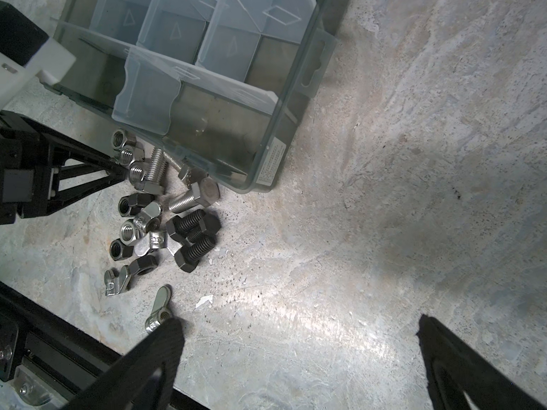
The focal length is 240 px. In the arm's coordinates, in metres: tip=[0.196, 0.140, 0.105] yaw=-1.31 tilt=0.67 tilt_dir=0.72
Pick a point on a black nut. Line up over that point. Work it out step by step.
Black nut: pixel (144, 264)
Where the gripper would land: (336, 279)
Gap right in the image ≈ -0.188 m
Gap up in the image ≈ 0.002 m
Image right, in the arm's axes = (cos(yaw), sin(yaw)) = (cos(-1.31), sin(-1.31)) = (0.258, -0.966)
Image up, in the arm's axes = (-sin(yaw), cos(yaw)) = (0.966, 0.258)
Move = gap right · image right + gap up · image up = -0.188 · (0.258, -0.966) + 0.002 · (0.966, 0.258) = (-0.047, 0.182) m
Goal = tip + move = (0.196, 0.140) + (-0.047, 0.182) = (0.149, 0.322) m
Distance to move = √((-0.047)² + 0.182²) = 0.188 m
Lined up to begin with (within 0.02 m)? 0.188 ≥ 0.02, so no
